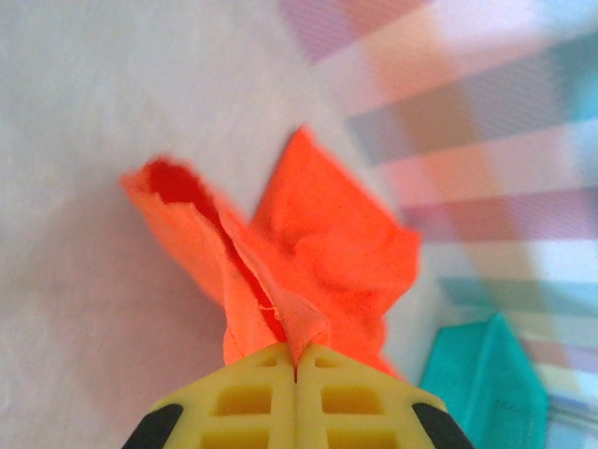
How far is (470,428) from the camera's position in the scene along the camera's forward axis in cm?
74.0

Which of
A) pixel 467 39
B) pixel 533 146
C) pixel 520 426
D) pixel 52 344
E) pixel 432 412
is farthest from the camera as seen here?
pixel 520 426

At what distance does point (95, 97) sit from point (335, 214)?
0.305 meters

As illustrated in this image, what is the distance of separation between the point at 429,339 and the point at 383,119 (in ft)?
1.334

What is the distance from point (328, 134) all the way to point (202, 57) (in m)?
0.197

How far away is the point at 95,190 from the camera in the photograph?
312 millimetres

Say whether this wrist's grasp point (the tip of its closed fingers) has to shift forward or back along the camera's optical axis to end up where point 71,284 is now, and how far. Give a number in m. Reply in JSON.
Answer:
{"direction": "forward", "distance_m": 0.204}

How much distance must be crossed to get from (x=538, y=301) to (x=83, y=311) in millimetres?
646

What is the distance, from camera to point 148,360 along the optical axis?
334 millimetres

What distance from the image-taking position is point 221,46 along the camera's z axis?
0.403 meters

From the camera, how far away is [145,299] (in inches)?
13.19

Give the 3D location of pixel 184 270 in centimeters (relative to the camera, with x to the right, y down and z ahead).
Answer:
(-10.8, 4.4, 36.2)

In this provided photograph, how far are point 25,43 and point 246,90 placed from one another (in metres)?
0.207

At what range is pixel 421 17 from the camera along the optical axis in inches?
14.99

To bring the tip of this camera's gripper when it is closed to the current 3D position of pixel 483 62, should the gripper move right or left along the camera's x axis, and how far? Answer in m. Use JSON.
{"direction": "right", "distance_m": 0.199}

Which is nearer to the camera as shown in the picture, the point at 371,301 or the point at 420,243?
the point at 371,301

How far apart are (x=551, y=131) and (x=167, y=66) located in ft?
1.349

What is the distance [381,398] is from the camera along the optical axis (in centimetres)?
6.6

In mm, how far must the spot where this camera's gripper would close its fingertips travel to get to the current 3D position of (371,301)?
436

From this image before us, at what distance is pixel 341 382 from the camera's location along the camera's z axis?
71 mm

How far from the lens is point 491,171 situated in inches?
18.45

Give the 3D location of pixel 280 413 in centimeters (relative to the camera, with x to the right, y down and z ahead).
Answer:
(-0.2, 3.1, 6.0)

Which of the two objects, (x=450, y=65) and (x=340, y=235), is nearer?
(x=450, y=65)

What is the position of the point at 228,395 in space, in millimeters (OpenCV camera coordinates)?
(-13, 33, 70)

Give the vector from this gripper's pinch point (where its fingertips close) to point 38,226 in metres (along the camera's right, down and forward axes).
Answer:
(-0.200, -0.034, 0.191)

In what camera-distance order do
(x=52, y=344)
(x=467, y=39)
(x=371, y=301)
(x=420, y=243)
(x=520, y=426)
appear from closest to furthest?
(x=52, y=344)
(x=467, y=39)
(x=371, y=301)
(x=420, y=243)
(x=520, y=426)

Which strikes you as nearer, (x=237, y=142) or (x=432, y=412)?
(x=432, y=412)
